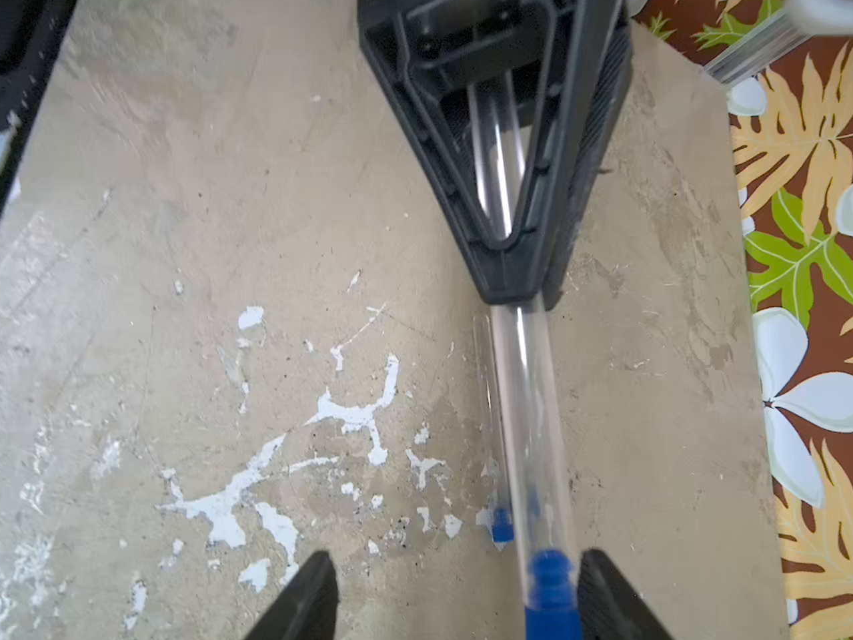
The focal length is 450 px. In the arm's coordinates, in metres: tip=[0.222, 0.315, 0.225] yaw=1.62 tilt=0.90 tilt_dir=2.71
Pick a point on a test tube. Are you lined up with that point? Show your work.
Test tube: pixel (519, 323)
Where the gripper would land if it went straight down: (280, 505)
Offset right in the picture ≈ 0.016 m
Offset up in the picture ≈ 0.053 m
Picture right, in the arm's axes = (cos(yaw), sin(yaw)) = (cos(1.62), sin(1.62)) = (-0.049, 0.999)
Picture up, in the arm's axes = (-sin(yaw), cos(yaw)) = (-0.999, -0.049)
Move = offset right × picture right + offset up × picture up = 0.016 × (-0.049, 0.999) + 0.053 × (-0.999, -0.049) = (-0.054, 0.013) m
Target = tip + move = (0.222, 0.315) + (-0.054, 0.013) = (0.168, 0.328) m
Distance to move = √((-0.054)² + 0.013²) = 0.056 m
Lined up (within 0.02 m)? 0.056 ≥ 0.02, so no
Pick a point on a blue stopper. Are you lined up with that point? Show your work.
Blue stopper: pixel (555, 636)
Where the gripper would land if it went straight down: (280, 505)
Offset right in the picture ≈ 0.026 m
Offset up in the picture ≈ -0.014 m
Picture right, in the arm's axes = (cos(yaw), sin(yaw)) = (cos(1.62), sin(1.62)) = (-0.049, 0.999)
Picture up, in the arm's axes = (-sin(yaw), cos(yaw)) = (-0.999, -0.049)
Move = offset right × picture right + offset up × picture up = 0.026 × (-0.049, 0.999) + (-0.014) × (-0.999, -0.049) = (0.013, 0.027) m
Target = tip + move = (0.222, 0.315) + (0.013, 0.027) = (0.235, 0.342) m
Distance to move = √(0.013² + 0.027²) = 0.030 m
Lined up (within 0.02 m)? 0.030 ≥ 0.02, so no
